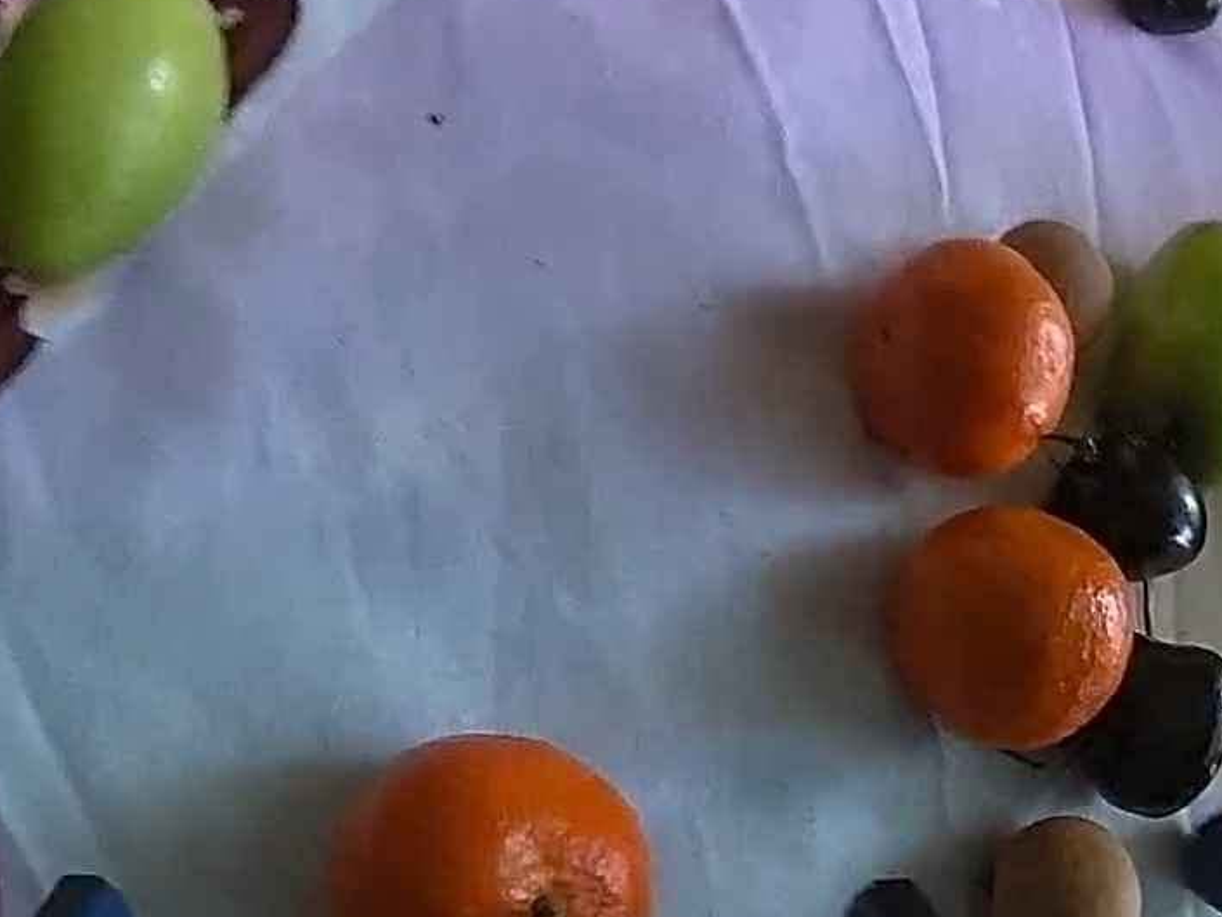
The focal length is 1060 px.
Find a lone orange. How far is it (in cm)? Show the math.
Position in the image: (487, 891)
Endpoints: (323, 896), (654, 896)
Size in pixels = 654 − 323 = 331 px
Real size ≈ 3.9 cm
Distance = focal length × real size ÷ size in pixels = 1060 × 3.9 ÷ 331 = 12.5 cm
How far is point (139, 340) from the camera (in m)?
0.149
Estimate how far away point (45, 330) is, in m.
0.148
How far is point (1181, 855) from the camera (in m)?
0.151
